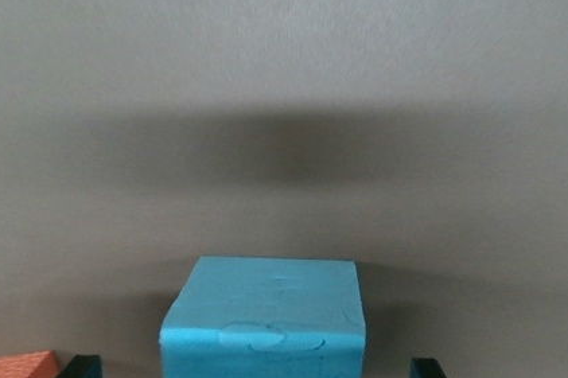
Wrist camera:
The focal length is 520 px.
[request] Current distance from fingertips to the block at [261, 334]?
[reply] 2.0 cm
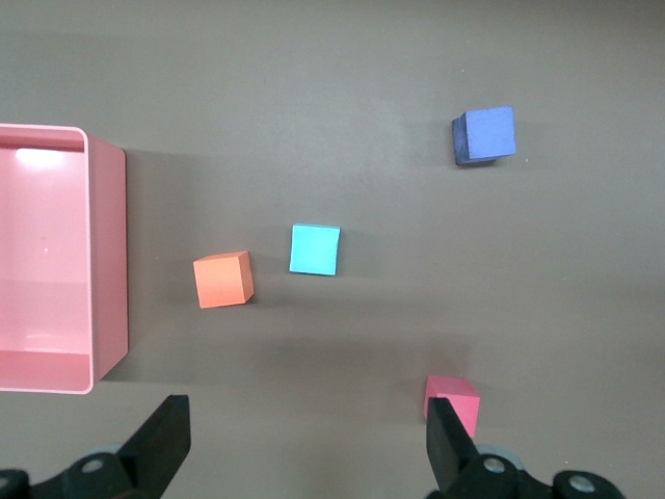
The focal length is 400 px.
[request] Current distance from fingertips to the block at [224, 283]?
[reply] 37.5 cm
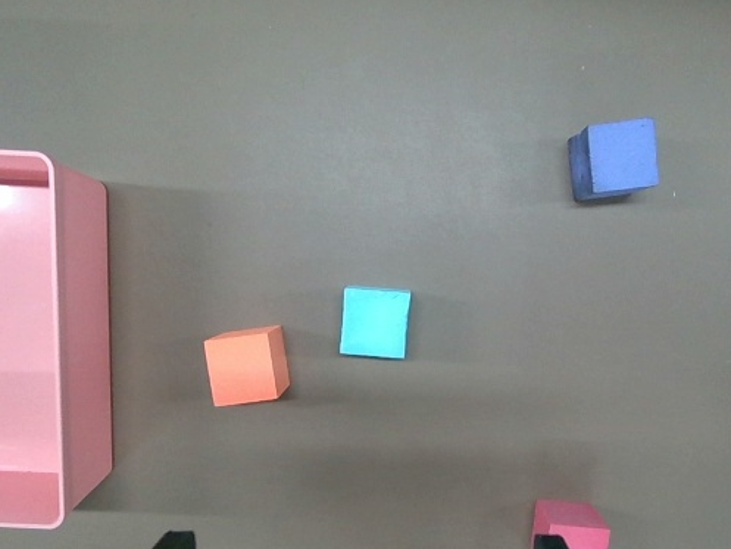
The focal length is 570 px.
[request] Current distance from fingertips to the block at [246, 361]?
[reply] 37.6 cm
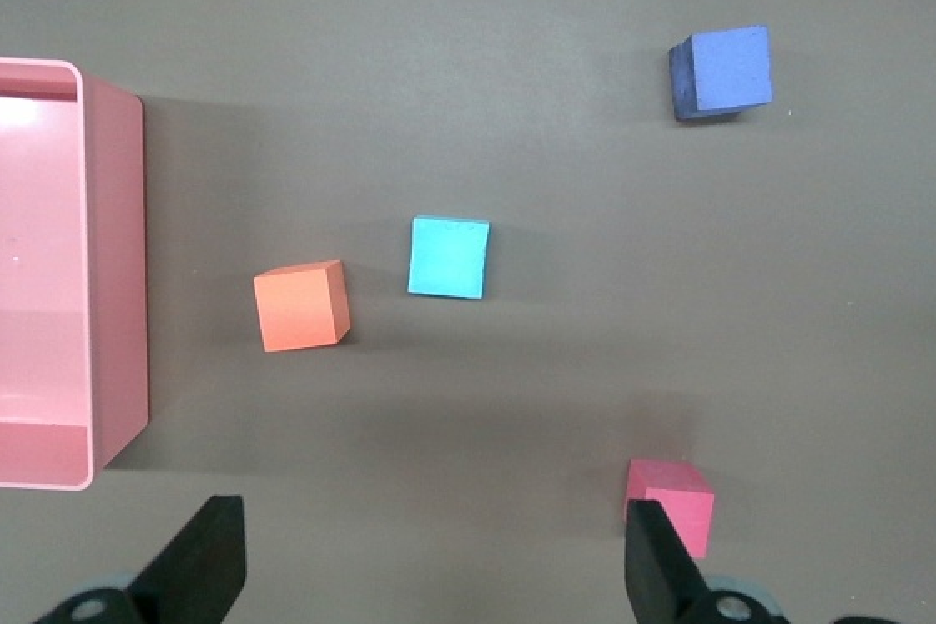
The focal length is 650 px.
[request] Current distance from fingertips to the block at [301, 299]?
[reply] 37.4 cm
